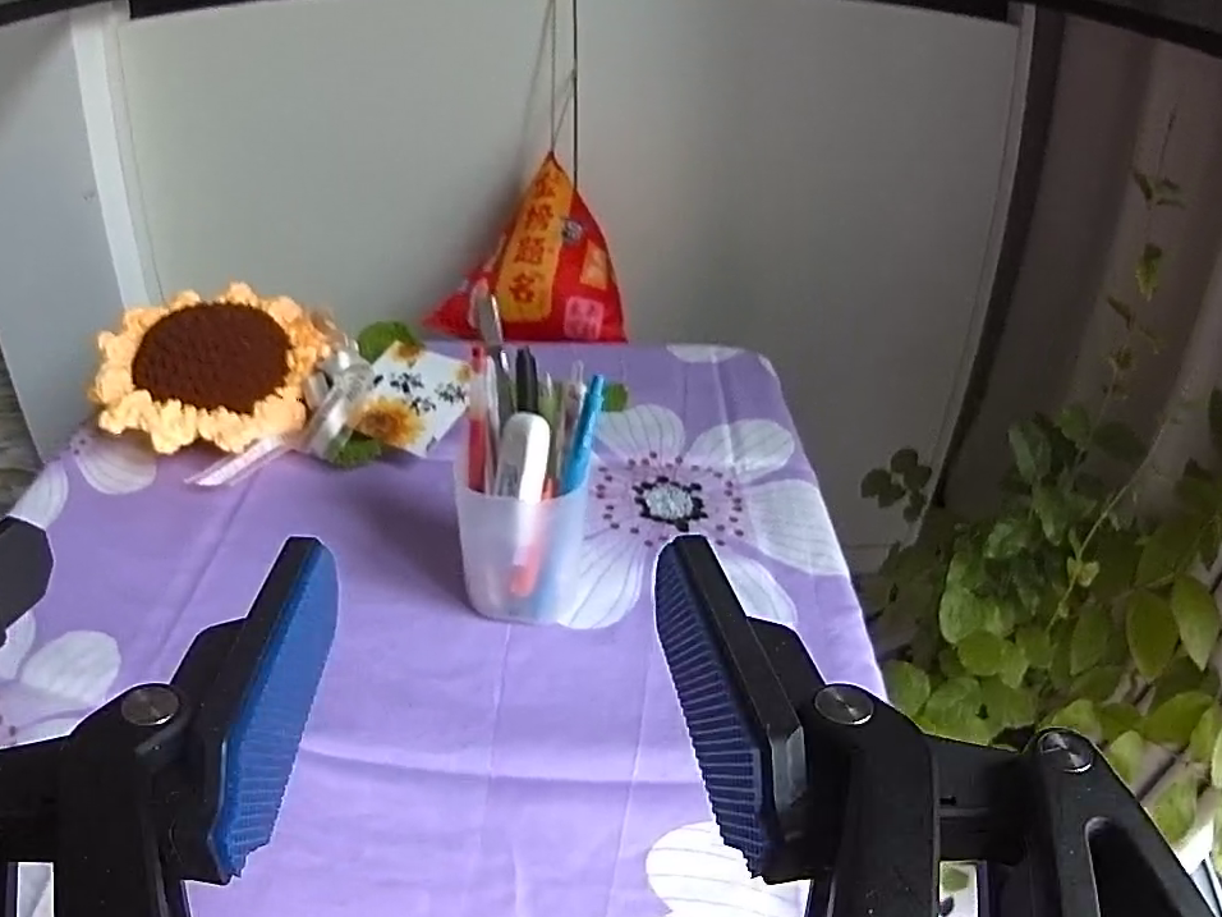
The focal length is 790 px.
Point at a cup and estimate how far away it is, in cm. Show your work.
Pixel: (517, 546)
Edges: (462, 550), (578, 552)
Span in the image = √((578 − 462)² + (552 − 550)²) = 116 px
Actual span ≈ 6.2 cm
Depth = focal length × actual span / span in the image = 790 × 6.2 / 116 = 42.2 cm
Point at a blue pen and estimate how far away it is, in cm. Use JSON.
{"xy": [595, 390], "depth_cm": 40.4}
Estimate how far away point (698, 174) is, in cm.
82.4
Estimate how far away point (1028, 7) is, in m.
0.69
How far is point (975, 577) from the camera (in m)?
0.55
